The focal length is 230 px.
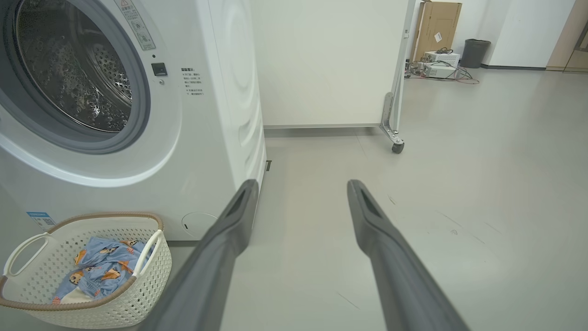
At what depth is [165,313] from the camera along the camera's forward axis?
0.052m

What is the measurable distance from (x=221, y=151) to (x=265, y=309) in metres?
0.359

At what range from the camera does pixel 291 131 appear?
1277 millimetres

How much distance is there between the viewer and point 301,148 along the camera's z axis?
1.105 metres

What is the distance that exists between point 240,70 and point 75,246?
1.991 feet

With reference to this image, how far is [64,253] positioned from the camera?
0.518m

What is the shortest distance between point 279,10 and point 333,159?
61.0 centimetres

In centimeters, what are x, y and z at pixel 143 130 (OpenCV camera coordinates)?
(-30.6, -7.2, 46.4)

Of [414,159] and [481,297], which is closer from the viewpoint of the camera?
[481,297]

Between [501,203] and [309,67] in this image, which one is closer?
[501,203]

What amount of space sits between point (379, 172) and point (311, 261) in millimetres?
502

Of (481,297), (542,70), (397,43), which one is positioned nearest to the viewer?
(481,297)

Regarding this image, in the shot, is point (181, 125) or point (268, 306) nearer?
point (181, 125)

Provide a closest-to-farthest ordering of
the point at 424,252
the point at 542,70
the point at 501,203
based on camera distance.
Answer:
the point at 424,252, the point at 501,203, the point at 542,70

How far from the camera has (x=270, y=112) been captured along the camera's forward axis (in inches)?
43.55

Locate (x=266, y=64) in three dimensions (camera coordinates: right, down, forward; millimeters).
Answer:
(-117, -428, 993)

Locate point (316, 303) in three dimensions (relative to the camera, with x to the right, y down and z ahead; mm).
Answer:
(51, 311, 490)

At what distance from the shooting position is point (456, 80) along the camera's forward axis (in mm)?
2120

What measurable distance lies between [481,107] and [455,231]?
129.7 cm

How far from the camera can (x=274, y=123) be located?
1.135 m

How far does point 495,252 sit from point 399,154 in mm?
536

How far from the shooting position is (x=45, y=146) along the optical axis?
47.5 cm

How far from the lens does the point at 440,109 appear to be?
150.0 cm
